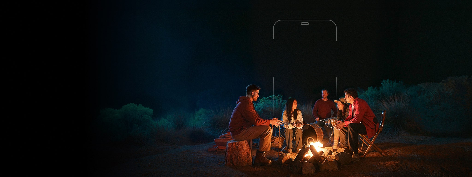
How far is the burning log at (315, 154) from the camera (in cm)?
421.5
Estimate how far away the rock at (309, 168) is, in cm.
401.2
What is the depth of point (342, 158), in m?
4.359
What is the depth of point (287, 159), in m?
4.676
